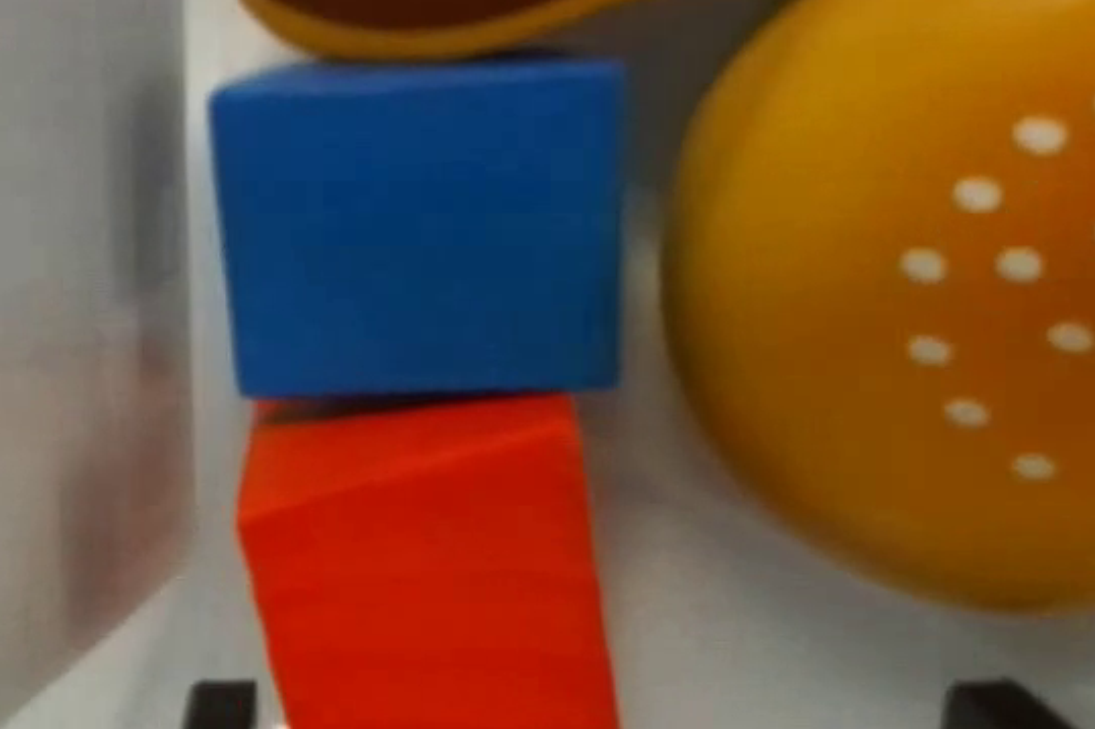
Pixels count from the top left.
Input: Do you know how wide the blue block at pixel x=421, y=230 is? Measure in inches.
Output: approximately 1.5in
Input: camera to the red block at pixel x=439, y=634 distance pls
Measure in inches.
Output: approximately 5.5in
